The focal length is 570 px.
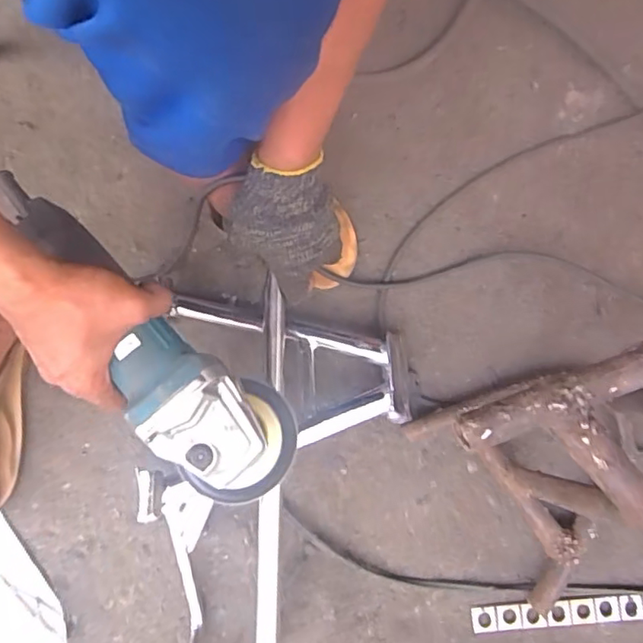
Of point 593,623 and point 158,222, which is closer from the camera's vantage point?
point 593,623

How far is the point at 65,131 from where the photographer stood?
629 mm

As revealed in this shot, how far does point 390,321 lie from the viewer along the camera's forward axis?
56.5 centimetres

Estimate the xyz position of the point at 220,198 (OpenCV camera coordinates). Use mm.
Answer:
(-92, -117, 541)

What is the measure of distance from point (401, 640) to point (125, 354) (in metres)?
0.34

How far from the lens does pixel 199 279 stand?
1.941ft

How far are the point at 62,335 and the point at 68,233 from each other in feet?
0.33

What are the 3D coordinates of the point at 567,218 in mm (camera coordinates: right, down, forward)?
(261, -109, 574)

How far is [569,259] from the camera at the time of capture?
56.4cm

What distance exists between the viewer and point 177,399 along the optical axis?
0.40 m

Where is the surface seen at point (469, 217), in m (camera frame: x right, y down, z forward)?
(0.159, -0.111, 0.585)

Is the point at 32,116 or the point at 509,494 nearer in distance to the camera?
the point at 509,494

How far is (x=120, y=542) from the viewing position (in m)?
0.54

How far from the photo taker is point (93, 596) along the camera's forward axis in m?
0.53

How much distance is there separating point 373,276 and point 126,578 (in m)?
0.36

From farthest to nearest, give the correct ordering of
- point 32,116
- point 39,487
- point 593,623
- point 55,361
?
point 32,116, point 39,487, point 593,623, point 55,361

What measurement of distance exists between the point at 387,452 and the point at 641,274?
12.57 inches

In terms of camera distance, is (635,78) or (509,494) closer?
(509,494)

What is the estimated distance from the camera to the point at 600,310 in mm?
553

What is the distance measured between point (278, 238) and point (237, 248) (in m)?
0.04

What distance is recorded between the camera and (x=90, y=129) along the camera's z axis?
630 mm

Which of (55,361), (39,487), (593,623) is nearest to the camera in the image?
(55,361)

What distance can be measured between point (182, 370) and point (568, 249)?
40.0cm
